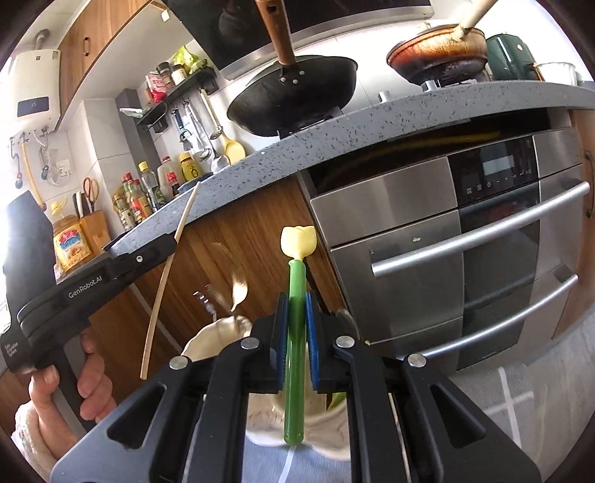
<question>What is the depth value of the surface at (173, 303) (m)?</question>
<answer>That's 0.448 m.</answer>
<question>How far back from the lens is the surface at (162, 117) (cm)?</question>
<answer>Its depth is about 79.4 cm.</answer>
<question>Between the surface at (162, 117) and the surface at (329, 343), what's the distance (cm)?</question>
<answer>About 112.0 cm apart.</answer>
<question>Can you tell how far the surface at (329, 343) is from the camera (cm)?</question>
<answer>Looks like 8.1 cm.</answer>
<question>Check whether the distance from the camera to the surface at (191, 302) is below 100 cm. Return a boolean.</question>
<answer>True</answer>
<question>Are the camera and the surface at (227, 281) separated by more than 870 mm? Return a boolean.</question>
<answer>False</answer>
